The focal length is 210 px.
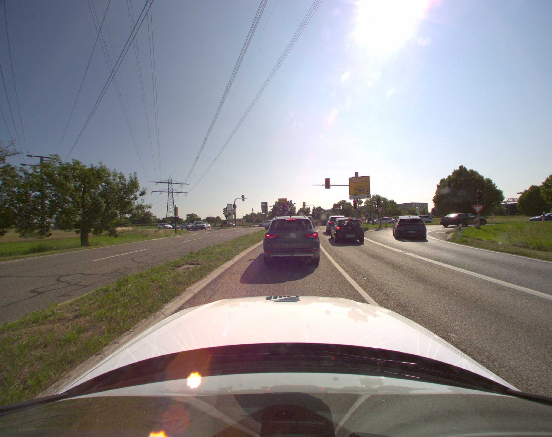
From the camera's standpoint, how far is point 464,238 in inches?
460

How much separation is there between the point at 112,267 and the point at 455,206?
48867 mm

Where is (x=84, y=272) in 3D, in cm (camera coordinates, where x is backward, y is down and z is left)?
(-613, 161, 580)

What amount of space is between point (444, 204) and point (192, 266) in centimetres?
4751

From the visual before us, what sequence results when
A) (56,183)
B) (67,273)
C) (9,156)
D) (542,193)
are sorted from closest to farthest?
(67,273) → (9,156) → (56,183) → (542,193)

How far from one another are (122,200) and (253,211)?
32.1 metres

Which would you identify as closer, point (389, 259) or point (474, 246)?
point (389, 259)

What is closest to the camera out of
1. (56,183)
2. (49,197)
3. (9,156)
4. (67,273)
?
(67,273)

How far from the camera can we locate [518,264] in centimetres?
625

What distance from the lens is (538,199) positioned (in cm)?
6630

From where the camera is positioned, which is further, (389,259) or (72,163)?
(72,163)

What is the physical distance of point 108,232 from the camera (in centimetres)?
1752

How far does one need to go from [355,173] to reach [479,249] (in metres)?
18.4

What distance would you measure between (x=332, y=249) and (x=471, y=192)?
4119 centimetres

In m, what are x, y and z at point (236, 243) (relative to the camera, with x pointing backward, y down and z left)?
(-11.64, 1.43, 2.44)

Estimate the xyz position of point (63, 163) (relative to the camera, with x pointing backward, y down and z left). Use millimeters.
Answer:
(-13190, -3377, 13783)

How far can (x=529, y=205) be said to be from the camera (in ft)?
226

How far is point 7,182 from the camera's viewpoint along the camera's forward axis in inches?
394

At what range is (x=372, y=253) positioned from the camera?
8457 mm

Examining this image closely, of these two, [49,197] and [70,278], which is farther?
[49,197]

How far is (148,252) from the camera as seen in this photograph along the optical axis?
9.66 m

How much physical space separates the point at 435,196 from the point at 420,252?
4311 centimetres

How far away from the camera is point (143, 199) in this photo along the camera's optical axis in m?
16.9
